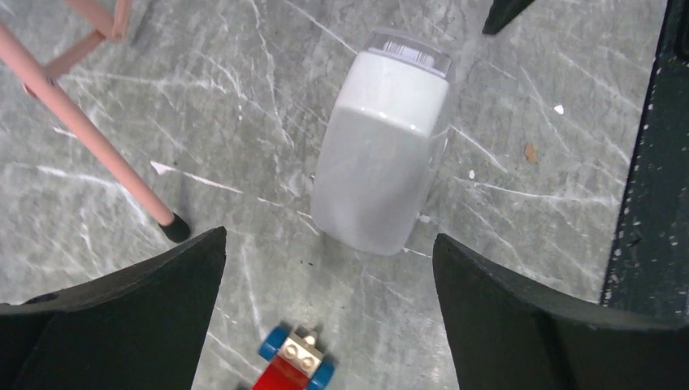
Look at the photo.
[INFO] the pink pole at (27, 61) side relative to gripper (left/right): Left
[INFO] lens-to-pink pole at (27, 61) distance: 198 millimetres
